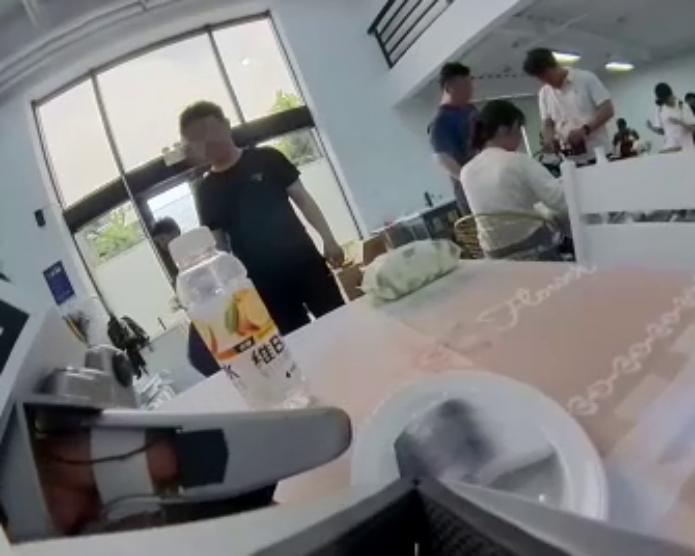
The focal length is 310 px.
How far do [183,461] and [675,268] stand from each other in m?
0.409

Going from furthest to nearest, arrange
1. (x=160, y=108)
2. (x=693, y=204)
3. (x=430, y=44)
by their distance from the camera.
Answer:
(x=160, y=108) > (x=430, y=44) > (x=693, y=204)

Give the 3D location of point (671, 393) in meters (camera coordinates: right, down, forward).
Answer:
(0.178, 0.061, 0.108)

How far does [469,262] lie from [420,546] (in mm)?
514

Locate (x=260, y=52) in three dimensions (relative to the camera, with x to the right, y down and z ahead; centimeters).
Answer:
(-128.7, -306.1, 394.9)

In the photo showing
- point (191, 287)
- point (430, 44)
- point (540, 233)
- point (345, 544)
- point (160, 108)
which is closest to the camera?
point (345, 544)

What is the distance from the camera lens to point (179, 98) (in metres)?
3.732

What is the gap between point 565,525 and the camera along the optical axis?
5.0 cm

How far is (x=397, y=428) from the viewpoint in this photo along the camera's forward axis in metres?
0.192

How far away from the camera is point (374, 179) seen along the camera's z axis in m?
3.994

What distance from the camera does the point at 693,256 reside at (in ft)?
1.106

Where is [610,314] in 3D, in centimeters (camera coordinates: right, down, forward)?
(22.0, 2.6, 20.4)

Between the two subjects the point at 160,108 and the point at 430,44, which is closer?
the point at 430,44

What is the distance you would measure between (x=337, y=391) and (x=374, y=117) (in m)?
4.319

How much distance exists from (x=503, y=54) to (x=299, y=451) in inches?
190.24

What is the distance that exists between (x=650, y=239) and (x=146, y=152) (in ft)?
15.436

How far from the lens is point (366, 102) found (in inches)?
155.84

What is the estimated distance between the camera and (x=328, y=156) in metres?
4.046

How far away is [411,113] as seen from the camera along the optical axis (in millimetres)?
4085

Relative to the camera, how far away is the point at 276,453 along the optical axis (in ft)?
0.345

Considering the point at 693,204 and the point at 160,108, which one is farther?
the point at 160,108

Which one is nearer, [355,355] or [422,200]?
[355,355]

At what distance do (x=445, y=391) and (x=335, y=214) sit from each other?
4.070 m
